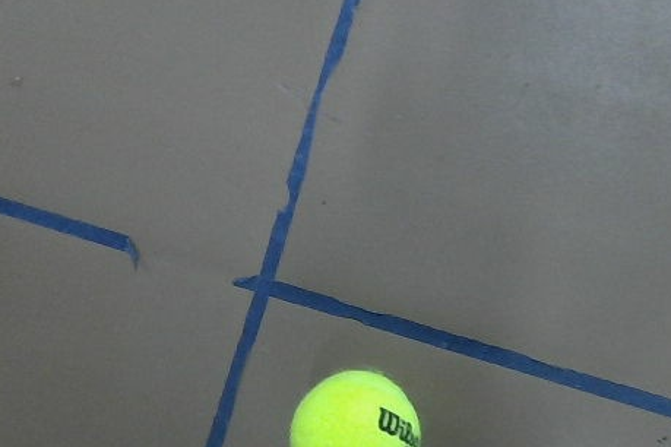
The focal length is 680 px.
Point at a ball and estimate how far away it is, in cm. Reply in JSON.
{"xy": [355, 422], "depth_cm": 33.3}
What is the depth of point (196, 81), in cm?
41.6
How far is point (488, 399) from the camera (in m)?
0.386
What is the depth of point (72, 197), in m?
0.419
